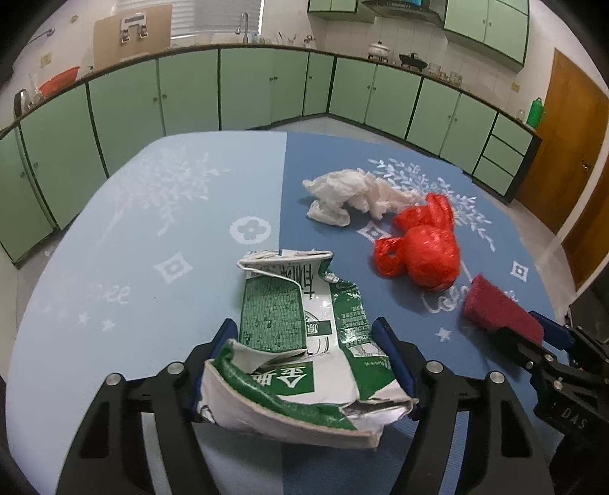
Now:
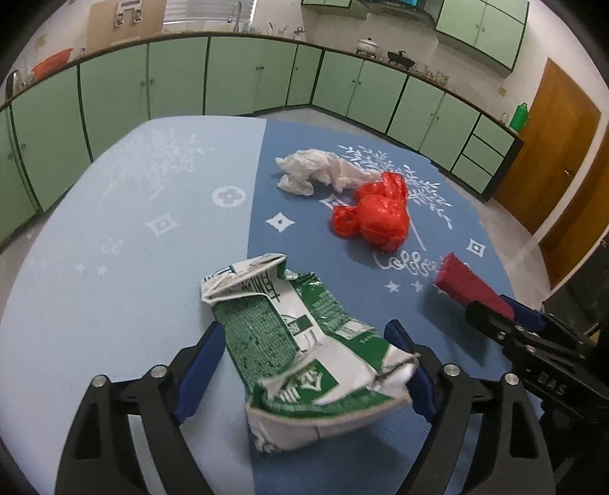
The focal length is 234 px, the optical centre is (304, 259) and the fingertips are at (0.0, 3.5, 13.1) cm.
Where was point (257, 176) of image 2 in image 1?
[282, 203]
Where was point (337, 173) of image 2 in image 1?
[376, 197]
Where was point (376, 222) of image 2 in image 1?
[428, 263]
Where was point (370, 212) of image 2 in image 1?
[420, 250]
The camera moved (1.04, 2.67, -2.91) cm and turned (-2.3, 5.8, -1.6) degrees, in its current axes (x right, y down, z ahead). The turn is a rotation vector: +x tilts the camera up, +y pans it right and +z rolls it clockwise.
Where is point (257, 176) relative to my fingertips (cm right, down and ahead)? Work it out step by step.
Same point in image 1: (282, 203)
Lens distortion: too large to triangulate
Estimated depth ≈ 23.5 cm
Right of the camera ≈ -5.1 cm
Down from the camera ≈ -8.8 cm
Offset = (right, down, depth) - fingertips = (-5.1, -8.8, 23.5) - (0.0, 3.5, 13.1) = (-5.1, -12.3, 10.4) cm
Between the fingers? no
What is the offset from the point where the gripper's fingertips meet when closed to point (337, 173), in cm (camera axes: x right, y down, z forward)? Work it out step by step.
Same point in image 1: (376, 197)
Lens distortion: too large to triangulate
Estimated depth ≈ 21.8 cm
Right of the camera ≈ 3.2 cm
Down from the camera ≈ -8.5 cm
Offset = (right, down, depth) - fingertips = (3.2, -8.5, 21.8) - (0.0, 3.5, 13.1) = (3.2, -12.0, 8.7) cm
Between the fingers? no
